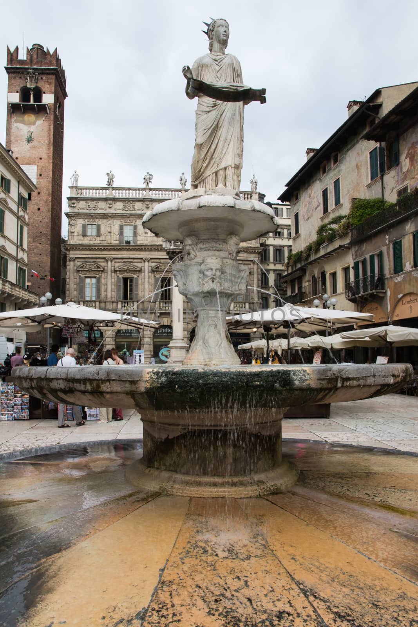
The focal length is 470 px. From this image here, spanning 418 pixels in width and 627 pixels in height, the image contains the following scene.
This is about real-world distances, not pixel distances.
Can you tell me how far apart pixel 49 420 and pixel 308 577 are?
9.90m

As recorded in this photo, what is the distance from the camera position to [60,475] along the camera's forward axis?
441cm

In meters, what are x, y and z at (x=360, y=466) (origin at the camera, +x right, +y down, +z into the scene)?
(1.52, 1.54, 4.69)

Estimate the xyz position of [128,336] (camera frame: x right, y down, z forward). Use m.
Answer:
(-7.25, 2.06, 41.88)

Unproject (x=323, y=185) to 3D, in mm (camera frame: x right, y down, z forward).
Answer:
(7442, -8322, 30328)

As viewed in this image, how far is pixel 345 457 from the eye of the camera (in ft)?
17.0

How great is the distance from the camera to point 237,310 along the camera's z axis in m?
37.2

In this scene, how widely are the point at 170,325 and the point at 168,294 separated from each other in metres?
3.26

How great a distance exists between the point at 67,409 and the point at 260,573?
28.8 ft

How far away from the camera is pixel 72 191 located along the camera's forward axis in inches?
1706

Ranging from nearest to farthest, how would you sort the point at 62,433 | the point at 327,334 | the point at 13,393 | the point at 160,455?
the point at 160,455, the point at 62,433, the point at 13,393, the point at 327,334

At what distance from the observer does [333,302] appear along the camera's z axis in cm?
1706

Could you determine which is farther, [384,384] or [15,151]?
[15,151]

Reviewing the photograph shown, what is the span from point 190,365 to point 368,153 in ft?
75.2

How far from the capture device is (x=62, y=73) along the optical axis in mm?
47812

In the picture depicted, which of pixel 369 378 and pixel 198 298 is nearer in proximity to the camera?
pixel 369 378

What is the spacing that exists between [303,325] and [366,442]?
24.7 feet

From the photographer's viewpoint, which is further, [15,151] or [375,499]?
[15,151]

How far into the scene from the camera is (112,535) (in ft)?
9.39

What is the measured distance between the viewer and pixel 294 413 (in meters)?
11.3

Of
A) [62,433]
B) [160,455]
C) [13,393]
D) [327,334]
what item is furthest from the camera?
[327,334]

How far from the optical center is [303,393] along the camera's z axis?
3449 millimetres

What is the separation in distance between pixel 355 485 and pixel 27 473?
3.06 metres
